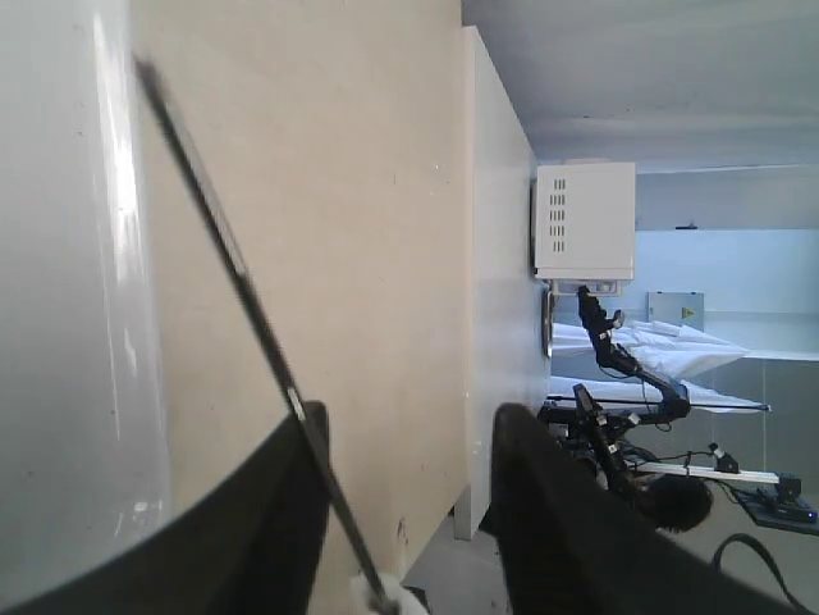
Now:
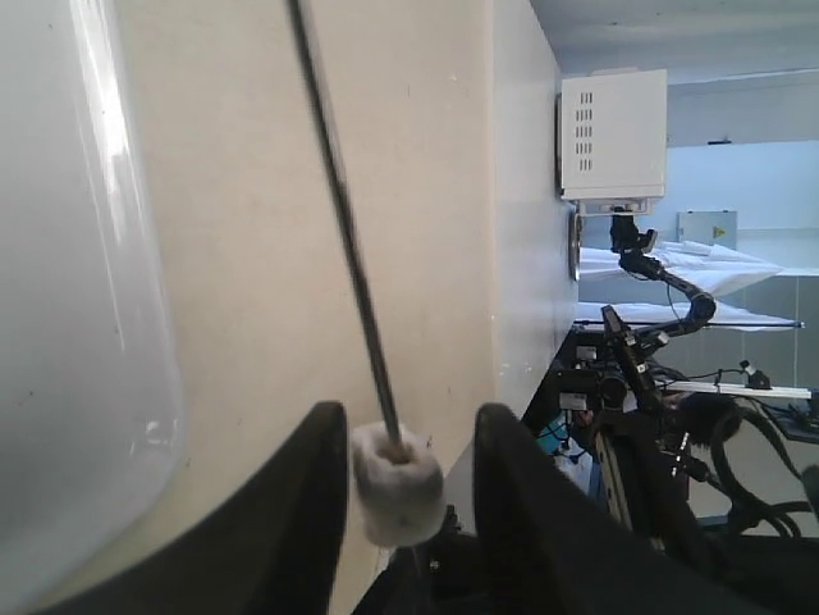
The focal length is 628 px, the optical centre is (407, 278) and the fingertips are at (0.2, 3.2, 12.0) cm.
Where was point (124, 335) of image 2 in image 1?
[120, 415]
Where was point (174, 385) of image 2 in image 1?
[163, 461]
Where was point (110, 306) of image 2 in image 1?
[109, 387]
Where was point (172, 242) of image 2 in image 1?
[171, 326]
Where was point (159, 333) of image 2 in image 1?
[152, 411]
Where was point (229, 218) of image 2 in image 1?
[226, 301]
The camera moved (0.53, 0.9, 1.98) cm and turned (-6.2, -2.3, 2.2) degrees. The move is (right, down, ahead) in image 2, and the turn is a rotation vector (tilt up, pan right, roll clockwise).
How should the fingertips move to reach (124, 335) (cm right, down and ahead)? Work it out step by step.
In image 1: (120, 415)
Lens distortion: small
Corrected for the turn = (120, 415) rotated by (6.2, 2.3, -2.2) degrees = (159, 353)
Shift in x = 159 - 124 = 35 px
Pixels from centre = 159 - 407 = -248 px
Depth = (focal length * move right - pixels from centre * move ahead) / shift = (628 * 0.53 - (-248) * 1.98) / 35 = (332.84 - (-491.04)) / 35 = 823.88 / 35 = 23.5 cm
Right of the camera = (x - centre x) * depth / focal length = (124 - 407) * 23.5 / 628 = -10.6 cm
Down from the camera = (y - centre y) * depth / focal length = (335 - 278) * 23.5 / 628 = 2.1 cm
Offset = (right, down, depth) - fingertips = (-10.6, 2.1, 23.5) - (0.2, 3.2, 12.0) = (-10.8, -1.1, 11.5) cm
Would the fingertips close on that exact spot? no
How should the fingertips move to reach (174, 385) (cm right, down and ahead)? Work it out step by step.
In image 1: (163, 461)
Lens distortion: small
Corrected for the turn = (163, 461) rotated by (6.2, 2.3, -2.2) degrees = (203, 396)
Shift in x = 203 - 174 = 29 px
Pixels from centre = 203 - 407 = -204 px
Depth = (focal length * move right - pixels from centre * move ahead) / shift = (628 * 0.53 - (-204) * 1.98) / 29 = (332.84 - (-403.92)) / 29 = 736.76 / 29 = 25.4 cm
Right of the camera = (x - centre x) * depth / focal length = (174 - 407) * 25.4 / 628 = -9.4 cm
Down from the camera = (y - centre y) * depth / focal length = (385 - 278) * 25.4 / 628 = 4.3 cm
Offset = (right, down, depth) - fingertips = (-9.4, 4.3, 25.4) - (0.2, 3.2, 12.0) = (-9.6, 1.1, 13.4) cm
Would the fingertips close on that exact spot? no
